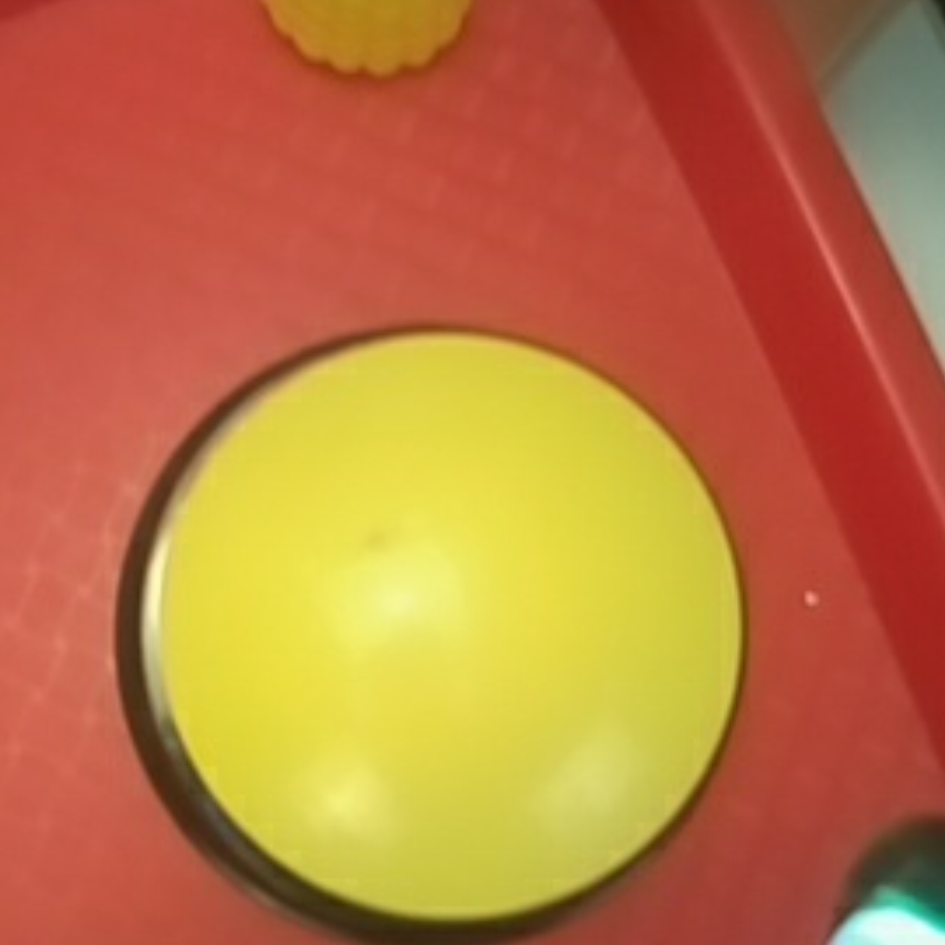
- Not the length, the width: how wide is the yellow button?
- 71 mm
